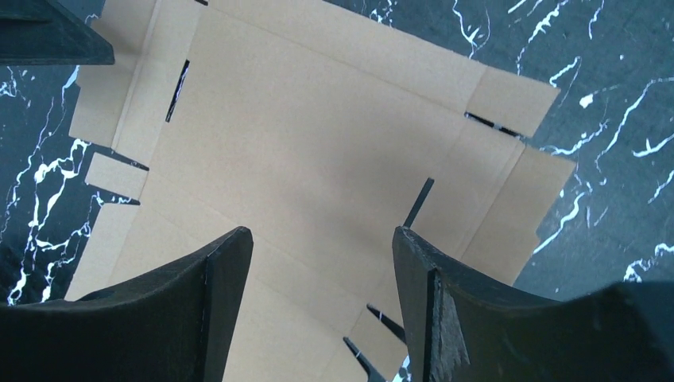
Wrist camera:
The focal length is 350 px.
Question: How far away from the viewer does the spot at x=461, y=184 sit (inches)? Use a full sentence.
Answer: Looking through the camera, the spot at x=461, y=184 is about 8.0 in away.

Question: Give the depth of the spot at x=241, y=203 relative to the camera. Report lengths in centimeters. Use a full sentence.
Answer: The spot at x=241, y=203 is at a depth of 24.9 cm.

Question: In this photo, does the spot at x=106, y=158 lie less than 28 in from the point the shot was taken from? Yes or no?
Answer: yes

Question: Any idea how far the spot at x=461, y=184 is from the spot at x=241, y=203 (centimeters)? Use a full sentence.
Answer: The Euclidean distance from the spot at x=461, y=184 to the spot at x=241, y=203 measures 15.1 cm.

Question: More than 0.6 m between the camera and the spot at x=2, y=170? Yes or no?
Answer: no

